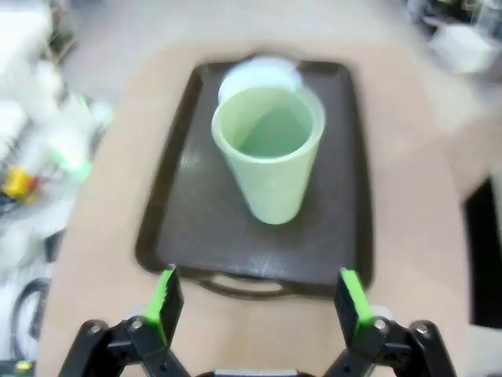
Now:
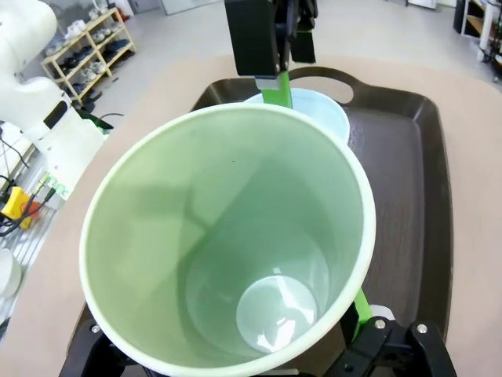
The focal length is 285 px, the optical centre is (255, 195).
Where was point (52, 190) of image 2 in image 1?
[57, 164]
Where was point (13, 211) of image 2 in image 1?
[21, 187]
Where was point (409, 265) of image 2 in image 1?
[345, 160]
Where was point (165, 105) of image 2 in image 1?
[162, 80]
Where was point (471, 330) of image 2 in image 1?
[391, 194]
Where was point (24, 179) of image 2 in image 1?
[15, 164]
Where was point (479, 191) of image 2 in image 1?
[388, 118]
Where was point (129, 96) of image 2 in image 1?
[82, 80]
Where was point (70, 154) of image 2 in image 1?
[75, 128]
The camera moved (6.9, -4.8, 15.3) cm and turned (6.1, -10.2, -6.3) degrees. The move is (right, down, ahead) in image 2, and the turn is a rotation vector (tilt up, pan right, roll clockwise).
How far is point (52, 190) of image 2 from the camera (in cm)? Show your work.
In image 1: (57, 164)
Lens distortion: too large to triangulate
Depth by eye: about 50.4 cm
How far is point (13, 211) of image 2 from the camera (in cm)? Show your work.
In image 1: (21, 187)
Lens distortion: too large to triangulate
Depth by eye: about 48.4 cm
